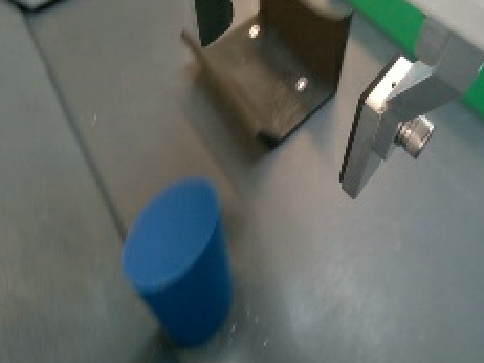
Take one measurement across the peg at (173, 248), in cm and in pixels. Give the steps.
Actual span ≈ 9.6 cm
Edge pixels: (164, 189), (189, 347)
Span in the image = √((189 - 164)² + (347 - 189)²) = 160 px
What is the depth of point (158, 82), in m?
0.341
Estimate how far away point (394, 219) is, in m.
0.274
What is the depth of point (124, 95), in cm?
33.3
